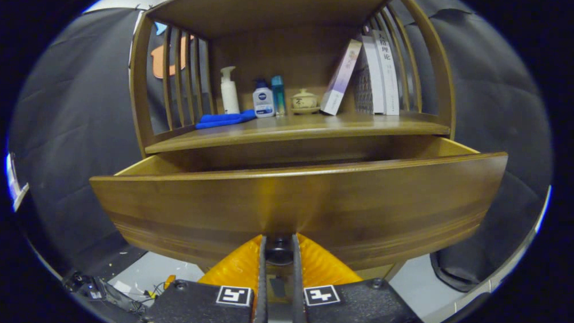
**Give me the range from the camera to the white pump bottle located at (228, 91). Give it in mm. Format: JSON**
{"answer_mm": 478}

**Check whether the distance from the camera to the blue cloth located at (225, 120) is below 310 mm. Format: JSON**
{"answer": false}

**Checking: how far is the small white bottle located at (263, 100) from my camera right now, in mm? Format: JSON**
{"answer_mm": 519}

